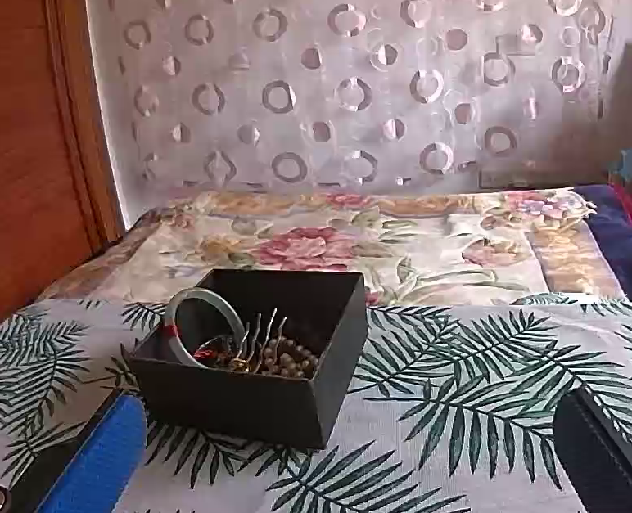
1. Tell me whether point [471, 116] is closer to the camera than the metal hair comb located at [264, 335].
no
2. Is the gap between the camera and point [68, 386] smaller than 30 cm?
no
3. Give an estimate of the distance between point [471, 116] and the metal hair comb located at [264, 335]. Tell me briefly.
As the crow flies, point [471, 116] to the metal hair comb located at [264, 335] is 187.2 cm.
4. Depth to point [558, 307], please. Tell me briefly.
Point [558, 307] is at a depth of 38.6 cm.
